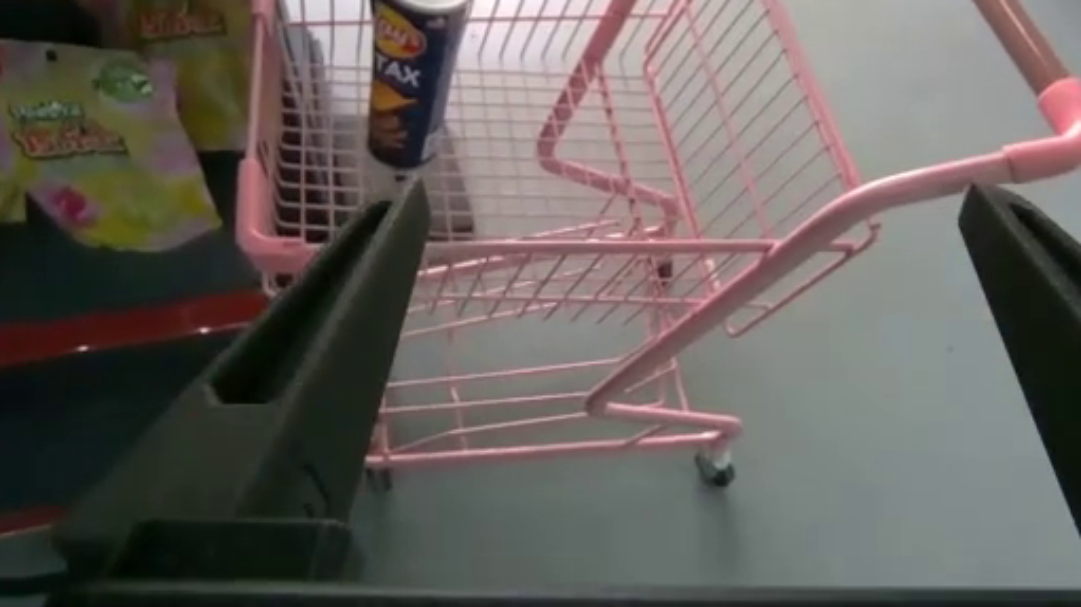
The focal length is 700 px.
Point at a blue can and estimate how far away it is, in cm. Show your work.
Location: (413, 58)
Endpoints: (372, 55), (454, 60)
Apparent span = sqrt((454 - 372)**2 + (60 - 55)**2) = 82 px
Real span ~ 6.6 cm
Distance = focal length * real span / apparent span = 700 * 6.6 / 82 = 56.3 cm
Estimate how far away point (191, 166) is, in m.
0.607
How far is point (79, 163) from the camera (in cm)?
57.8
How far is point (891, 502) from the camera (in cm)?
126.4
